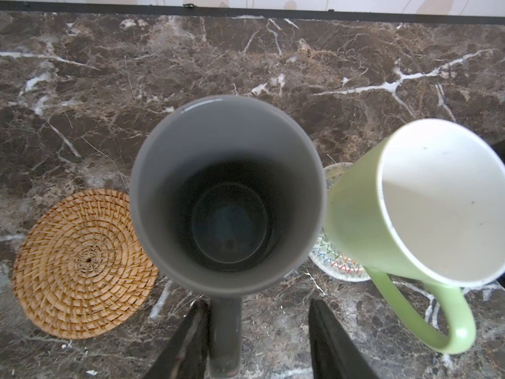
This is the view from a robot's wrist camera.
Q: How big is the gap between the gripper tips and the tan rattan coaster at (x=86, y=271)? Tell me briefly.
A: roughly 16.1 centimeters
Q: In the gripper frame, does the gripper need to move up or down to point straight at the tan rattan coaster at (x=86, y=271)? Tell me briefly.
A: Go down.
